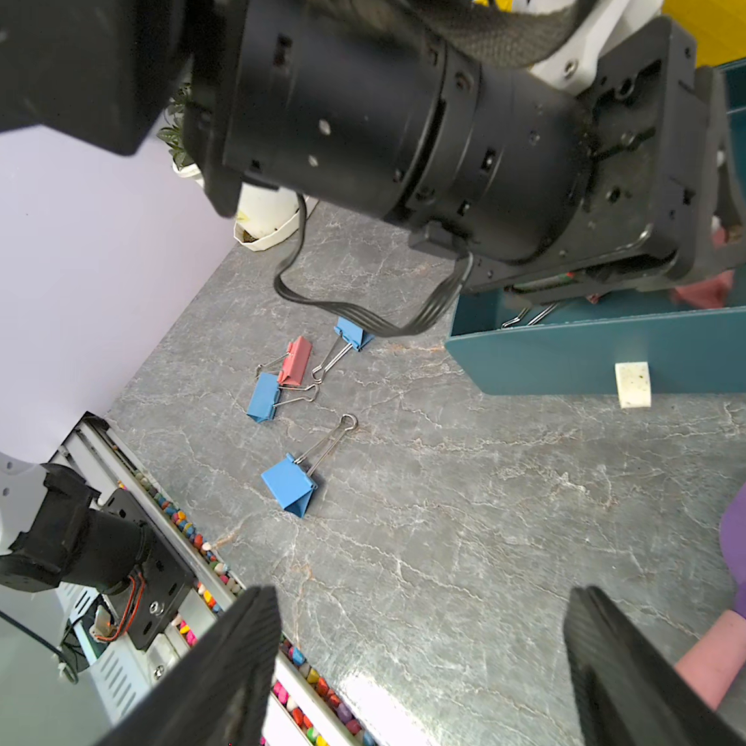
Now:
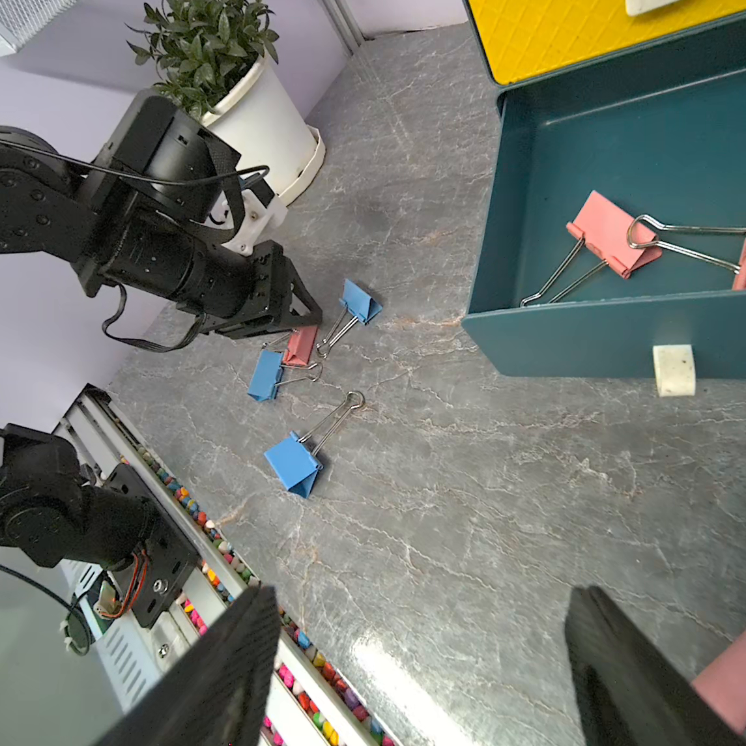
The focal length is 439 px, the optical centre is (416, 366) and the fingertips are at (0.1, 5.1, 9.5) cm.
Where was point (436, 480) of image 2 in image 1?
[425, 497]
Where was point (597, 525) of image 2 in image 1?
[576, 535]
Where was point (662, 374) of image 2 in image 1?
[623, 389]
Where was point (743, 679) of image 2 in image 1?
[709, 673]
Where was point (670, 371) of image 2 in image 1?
[629, 385]
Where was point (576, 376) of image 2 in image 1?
[553, 394]
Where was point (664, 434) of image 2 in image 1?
[636, 448]
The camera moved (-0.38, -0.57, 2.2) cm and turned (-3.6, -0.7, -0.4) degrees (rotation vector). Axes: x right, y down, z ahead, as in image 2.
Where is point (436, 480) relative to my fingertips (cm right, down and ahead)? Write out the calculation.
Match in image 1: (425, 497)
Lens distortion: small, but non-square pixels can throw off triangulation
Depth by eye ~ 33.2 cm
Right of the camera ~ 1.5 cm
Down from the camera ~ 8.1 cm
Offset = (right, down, depth) - fingertips = (1.5, 8.1, 33.2) - (0.1, 5.1, 9.5) = (1.4, 3.0, 23.7) cm
If I closed now, would that point be between the fingertips? no
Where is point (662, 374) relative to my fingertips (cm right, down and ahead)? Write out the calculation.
Match in image 1: (623, 389)
Lens distortion: small
Corrected for the turn = (623, 389) rotated by (3.6, 0.7, 0.4) degrees = (629, 363)
Shift in x = 629 - 662 = -33 px
Pixels from centre = 629 - 416 = 213 px
Depth = (focal length * move right - pixels from centre * move ahead) / shift = (439 * (-0.38) - 213 * 2.2) / (-33) = (-166.82 - 468.6) / (-33) = -635.42 / (-33) = 19.3 cm
Right of the camera = (x - centre x) * depth / focal length = (662 - 416) * 19.3 / 439 = 10.8 cm
Down from the camera = (y - centre y) * depth / focal length = (374 - 366) * 19.3 / 439 = 0.4 cm
Offset = (right, down, depth) - fingertips = (10.8, 0.4, 19.3) - (0.1, 5.1, 9.5) = (10.7, -4.7, 9.8) cm
If I closed now, would that point be between the fingertips? no
